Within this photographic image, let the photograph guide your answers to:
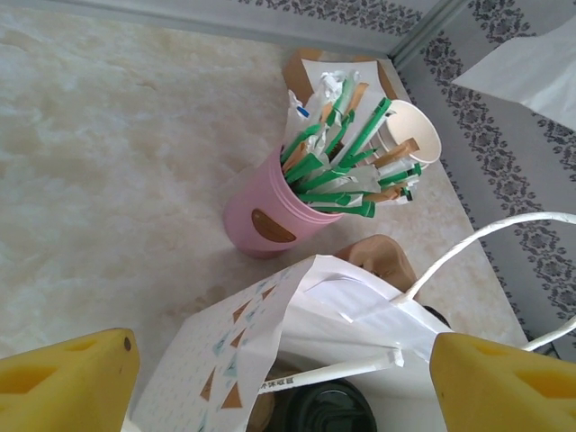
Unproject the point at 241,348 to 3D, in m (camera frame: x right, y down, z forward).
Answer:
(-0.019, 0.061, 0.167)

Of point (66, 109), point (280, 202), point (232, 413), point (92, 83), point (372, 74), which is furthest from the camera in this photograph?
point (372, 74)

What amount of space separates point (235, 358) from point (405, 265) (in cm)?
36.5

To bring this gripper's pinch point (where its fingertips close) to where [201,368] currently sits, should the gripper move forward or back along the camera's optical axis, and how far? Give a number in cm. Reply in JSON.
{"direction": "forward", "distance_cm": 10.0}

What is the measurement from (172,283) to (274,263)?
13.9cm

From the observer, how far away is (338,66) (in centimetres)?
65.3

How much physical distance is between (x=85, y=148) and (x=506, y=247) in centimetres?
80.4

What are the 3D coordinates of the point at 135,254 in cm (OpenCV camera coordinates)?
(-16.6, 4.0, 40.1)

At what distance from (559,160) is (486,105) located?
18.2 cm

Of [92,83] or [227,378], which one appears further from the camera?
[92,83]

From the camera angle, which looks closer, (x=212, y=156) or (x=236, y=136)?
(x=212, y=156)

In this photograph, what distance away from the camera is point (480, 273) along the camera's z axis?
0.69 meters

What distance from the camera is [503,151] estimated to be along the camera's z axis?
733 millimetres

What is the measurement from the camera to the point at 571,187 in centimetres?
64.8

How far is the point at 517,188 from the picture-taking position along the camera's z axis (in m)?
0.72

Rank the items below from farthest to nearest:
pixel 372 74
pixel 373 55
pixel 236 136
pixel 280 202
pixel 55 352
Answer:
1. pixel 373 55
2. pixel 372 74
3. pixel 236 136
4. pixel 280 202
5. pixel 55 352

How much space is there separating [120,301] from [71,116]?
0.764 feet

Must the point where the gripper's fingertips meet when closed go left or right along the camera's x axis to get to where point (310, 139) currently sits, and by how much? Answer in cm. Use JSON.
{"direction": "right", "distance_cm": 2.2}

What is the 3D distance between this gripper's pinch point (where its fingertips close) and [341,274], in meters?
0.10

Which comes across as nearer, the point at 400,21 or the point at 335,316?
the point at 335,316

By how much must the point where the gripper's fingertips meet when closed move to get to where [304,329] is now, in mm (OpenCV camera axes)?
(17, 51, 178)

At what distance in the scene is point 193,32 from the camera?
57.4 centimetres

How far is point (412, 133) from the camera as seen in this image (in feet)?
1.40

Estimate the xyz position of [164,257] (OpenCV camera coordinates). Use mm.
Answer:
(-138, 46, 415)

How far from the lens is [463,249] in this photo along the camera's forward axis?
27.33 inches

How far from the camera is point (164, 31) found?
545mm

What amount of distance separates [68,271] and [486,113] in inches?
32.05
